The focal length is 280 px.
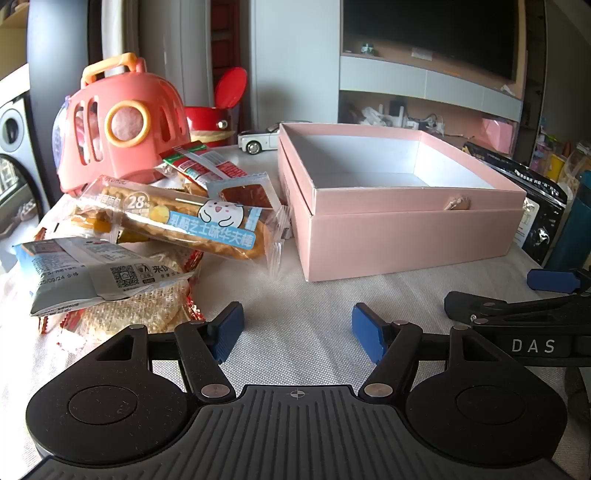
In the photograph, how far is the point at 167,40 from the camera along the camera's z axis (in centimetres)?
83.6

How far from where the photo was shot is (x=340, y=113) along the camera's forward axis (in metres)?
1.509

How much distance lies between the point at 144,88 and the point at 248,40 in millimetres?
1167

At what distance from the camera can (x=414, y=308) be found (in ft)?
0.554

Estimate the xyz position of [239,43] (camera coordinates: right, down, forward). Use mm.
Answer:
(-309, -1086, 1191)

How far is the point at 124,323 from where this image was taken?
0.435 feet

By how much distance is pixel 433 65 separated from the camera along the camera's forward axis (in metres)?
1.406

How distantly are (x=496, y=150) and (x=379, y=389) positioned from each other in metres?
2.526

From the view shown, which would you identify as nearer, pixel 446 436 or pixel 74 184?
pixel 446 436

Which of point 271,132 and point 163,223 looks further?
point 271,132

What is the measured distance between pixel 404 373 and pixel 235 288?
13.8 centimetres

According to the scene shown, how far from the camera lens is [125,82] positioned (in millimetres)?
255

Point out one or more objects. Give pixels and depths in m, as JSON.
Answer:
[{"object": "long waffle stick pack", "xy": [184, 218], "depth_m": 0.185}, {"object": "rice cracker pack", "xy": [147, 306], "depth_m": 0.143}, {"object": "pink box", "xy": [406, 236], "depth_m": 0.177}, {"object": "white toy car", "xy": [258, 142], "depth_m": 0.412}, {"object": "pink toy carrier", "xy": [122, 125], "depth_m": 0.264}, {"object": "red-green packet", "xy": [201, 162], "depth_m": 0.251}]

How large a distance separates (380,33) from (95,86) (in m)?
1.622

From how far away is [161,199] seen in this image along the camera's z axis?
191mm

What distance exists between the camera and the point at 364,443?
0.043 metres

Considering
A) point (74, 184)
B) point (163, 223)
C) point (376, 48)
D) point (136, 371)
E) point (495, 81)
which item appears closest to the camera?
point (136, 371)

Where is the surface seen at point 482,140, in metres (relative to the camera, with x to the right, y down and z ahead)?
(1.607, -0.902, 1.883)
